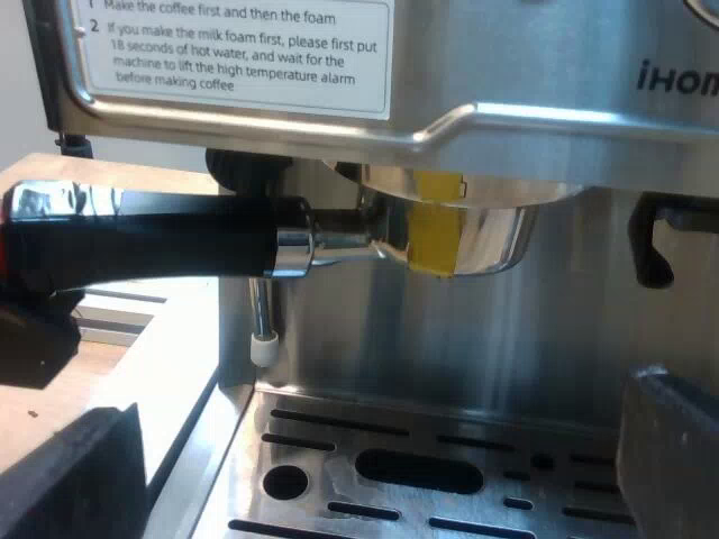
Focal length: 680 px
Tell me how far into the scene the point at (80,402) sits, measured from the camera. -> Roughly 15.9 in.
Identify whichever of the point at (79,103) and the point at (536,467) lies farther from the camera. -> I'd go with the point at (536,467).
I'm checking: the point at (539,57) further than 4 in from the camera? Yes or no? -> Yes
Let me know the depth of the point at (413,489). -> I'd estimate 11.5 in.
